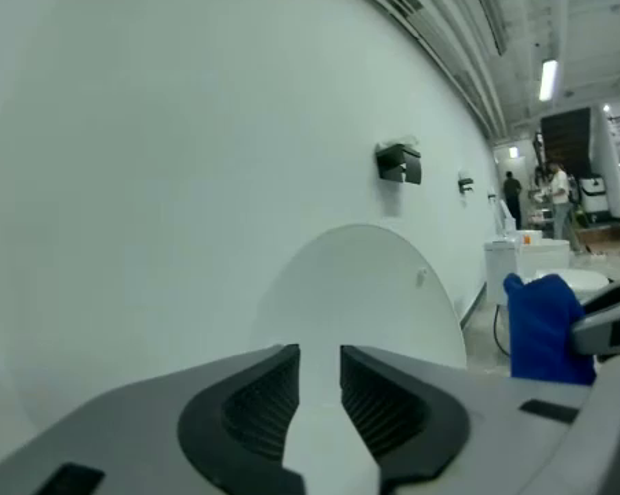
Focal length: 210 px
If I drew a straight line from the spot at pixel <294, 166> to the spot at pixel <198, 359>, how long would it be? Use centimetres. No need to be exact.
roughly 47 cm
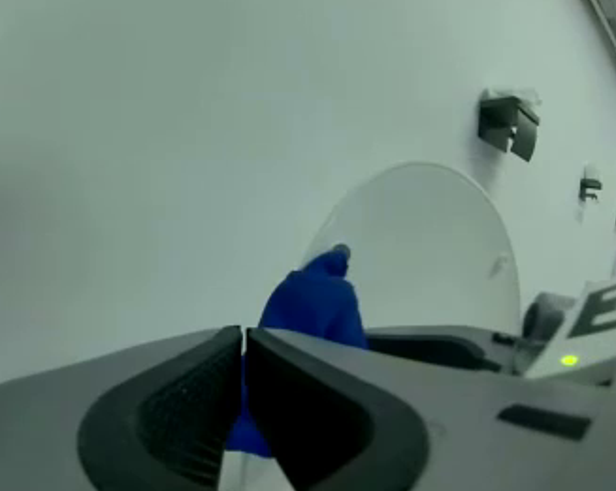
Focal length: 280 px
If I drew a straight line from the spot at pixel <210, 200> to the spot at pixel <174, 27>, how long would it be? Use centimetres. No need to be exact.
roughly 29 cm
